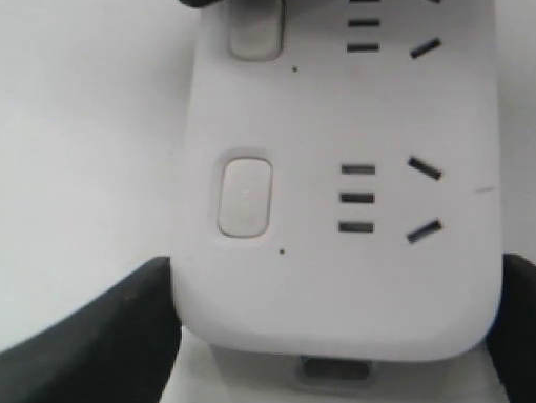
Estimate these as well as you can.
(1) Is the end switch within 2 centimetres of the gripper fingertips along a straight line?
Solution: No.
(2) From the viewpoint of the camera, is the strip to the right or left of the end switch?
Solution: right
(3) which way does the end switch move in the image to get to the strip, up or down?
Solution: down
